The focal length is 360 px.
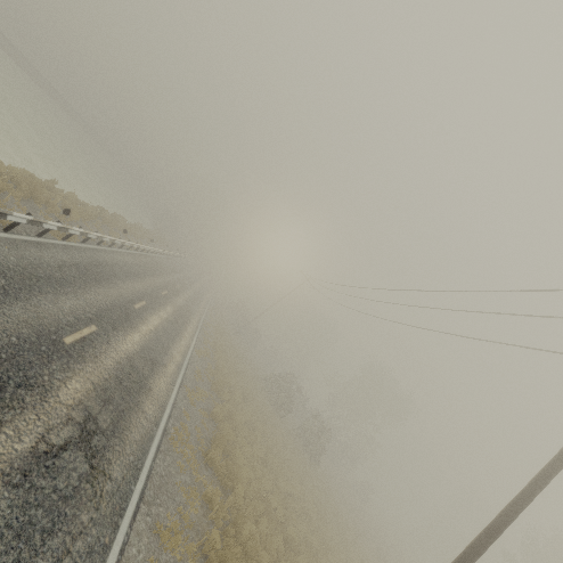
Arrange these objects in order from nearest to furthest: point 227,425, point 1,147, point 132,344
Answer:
point 132,344 < point 227,425 < point 1,147

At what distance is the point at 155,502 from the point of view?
9.14 metres

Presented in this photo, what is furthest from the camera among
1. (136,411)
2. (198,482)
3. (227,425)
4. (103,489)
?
(227,425)

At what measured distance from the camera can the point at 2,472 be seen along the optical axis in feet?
18.8

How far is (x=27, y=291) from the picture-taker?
31.7 feet

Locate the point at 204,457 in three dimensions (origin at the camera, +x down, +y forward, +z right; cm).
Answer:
(603, 1342, -264)

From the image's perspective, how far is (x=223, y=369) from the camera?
25088 mm

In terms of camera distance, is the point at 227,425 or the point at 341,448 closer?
the point at 227,425

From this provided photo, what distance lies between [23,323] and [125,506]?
14.8 feet

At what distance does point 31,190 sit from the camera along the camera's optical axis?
48.8ft

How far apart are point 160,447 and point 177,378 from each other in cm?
505

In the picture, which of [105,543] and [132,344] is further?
[132,344]

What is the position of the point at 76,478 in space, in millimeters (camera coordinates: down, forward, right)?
(3462, 7026, -3637)

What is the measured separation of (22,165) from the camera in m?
19.3

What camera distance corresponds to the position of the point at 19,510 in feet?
18.4
